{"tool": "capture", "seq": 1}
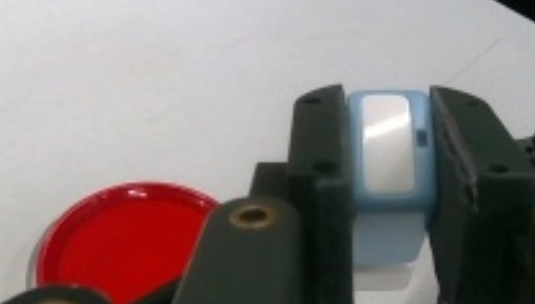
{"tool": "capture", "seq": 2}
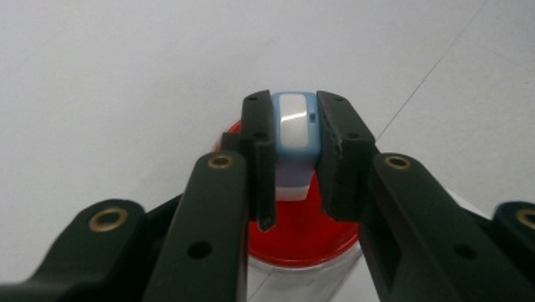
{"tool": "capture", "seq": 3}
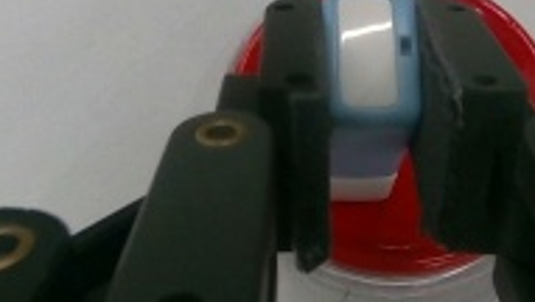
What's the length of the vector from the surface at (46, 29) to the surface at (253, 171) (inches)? 4.7
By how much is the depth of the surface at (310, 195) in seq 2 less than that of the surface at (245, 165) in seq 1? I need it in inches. 5.8
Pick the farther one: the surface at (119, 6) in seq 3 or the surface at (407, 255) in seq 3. surface at (119, 6) in seq 3
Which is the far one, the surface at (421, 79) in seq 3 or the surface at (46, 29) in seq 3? surface at (46, 29) in seq 3
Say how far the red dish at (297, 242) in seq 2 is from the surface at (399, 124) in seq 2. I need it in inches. 3.4
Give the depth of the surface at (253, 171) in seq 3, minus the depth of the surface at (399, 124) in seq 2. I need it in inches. -3.5
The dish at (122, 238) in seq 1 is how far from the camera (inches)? 8.4
